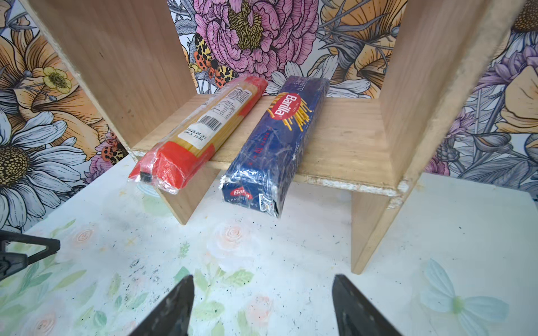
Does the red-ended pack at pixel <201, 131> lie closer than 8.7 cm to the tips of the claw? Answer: no
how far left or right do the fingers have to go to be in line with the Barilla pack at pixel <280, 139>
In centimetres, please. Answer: right: 1.8
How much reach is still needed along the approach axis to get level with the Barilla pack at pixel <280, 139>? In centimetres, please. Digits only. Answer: 12.6
